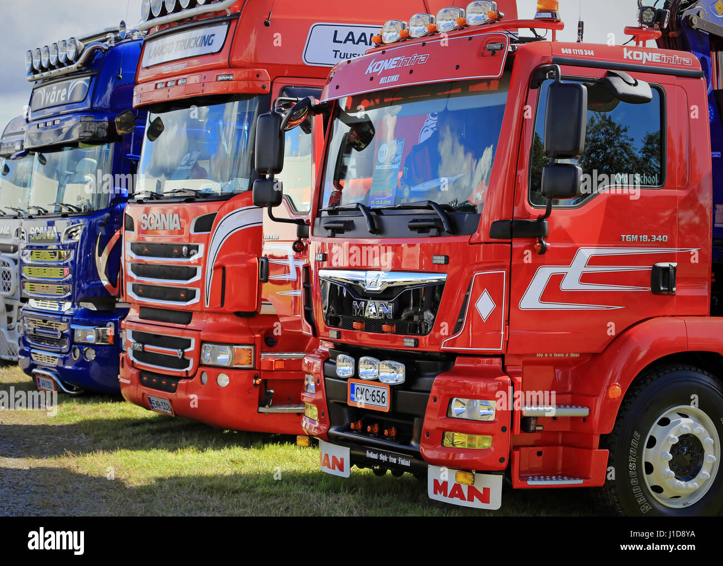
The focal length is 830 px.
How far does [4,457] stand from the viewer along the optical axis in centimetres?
743

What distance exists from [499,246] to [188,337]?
3.68 m

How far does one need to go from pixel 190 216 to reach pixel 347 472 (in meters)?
2.96

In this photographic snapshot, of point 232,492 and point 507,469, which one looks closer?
point 507,469

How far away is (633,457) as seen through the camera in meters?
5.10

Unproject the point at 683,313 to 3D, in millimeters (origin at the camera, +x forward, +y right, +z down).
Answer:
(5281, 2055, 197)

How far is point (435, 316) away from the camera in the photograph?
16.5 feet

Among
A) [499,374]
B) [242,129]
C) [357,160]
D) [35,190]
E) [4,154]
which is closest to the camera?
[499,374]

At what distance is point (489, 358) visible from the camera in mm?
4918

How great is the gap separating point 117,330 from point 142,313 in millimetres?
1510

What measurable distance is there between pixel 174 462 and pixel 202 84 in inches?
133

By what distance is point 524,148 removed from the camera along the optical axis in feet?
16.1

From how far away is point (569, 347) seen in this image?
16.5 ft

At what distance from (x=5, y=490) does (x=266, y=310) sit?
252 cm

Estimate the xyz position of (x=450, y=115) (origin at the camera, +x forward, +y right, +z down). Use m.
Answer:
(5.17, 0.55, -1.04)

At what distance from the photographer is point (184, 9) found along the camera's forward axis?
7.89 metres

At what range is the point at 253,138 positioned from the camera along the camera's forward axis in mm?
7254

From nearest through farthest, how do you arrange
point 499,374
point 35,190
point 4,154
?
point 499,374
point 35,190
point 4,154

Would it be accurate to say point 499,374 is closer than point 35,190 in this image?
Yes

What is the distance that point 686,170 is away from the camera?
5.32 metres

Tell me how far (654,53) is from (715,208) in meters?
1.18

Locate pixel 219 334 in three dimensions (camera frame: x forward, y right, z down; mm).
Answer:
(7336, -1261, 461)

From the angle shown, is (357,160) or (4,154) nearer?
(357,160)
